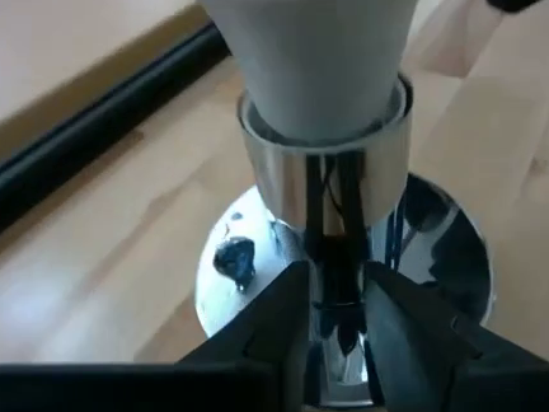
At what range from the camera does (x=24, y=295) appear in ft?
0.564

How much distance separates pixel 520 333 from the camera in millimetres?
126

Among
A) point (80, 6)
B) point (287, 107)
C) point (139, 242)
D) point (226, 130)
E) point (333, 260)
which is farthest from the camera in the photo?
point (80, 6)

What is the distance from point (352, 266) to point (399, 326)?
0.107ft

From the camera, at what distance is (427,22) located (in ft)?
0.890

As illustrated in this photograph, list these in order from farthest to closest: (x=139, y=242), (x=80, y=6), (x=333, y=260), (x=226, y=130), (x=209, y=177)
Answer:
(x=80, y=6), (x=226, y=130), (x=209, y=177), (x=139, y=242), (x=333, y=260)

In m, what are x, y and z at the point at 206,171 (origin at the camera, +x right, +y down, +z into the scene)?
(-0.033, -0.017, 0.205)

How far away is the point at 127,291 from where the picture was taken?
0.539 feet

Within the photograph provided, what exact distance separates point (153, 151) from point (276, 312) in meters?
0.169

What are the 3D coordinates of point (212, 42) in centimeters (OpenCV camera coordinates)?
(-4.0, -10.7, 27.1)

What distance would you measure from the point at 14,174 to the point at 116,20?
19.2cm

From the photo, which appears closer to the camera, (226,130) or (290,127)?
(290,127)

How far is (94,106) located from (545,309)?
0.233m

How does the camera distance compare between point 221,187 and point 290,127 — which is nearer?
point 290,127

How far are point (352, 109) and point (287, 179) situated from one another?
22 mm

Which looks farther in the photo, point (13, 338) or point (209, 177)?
point (209, 177)

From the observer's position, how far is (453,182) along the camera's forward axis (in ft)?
0.566

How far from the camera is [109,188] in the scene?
0.208 meters

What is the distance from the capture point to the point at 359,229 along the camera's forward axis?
0.100 metres

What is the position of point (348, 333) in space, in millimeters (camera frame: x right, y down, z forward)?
(20, 34, 108)

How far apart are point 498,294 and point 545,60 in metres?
0.161

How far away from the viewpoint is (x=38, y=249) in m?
0.188

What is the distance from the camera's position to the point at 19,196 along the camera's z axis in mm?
202
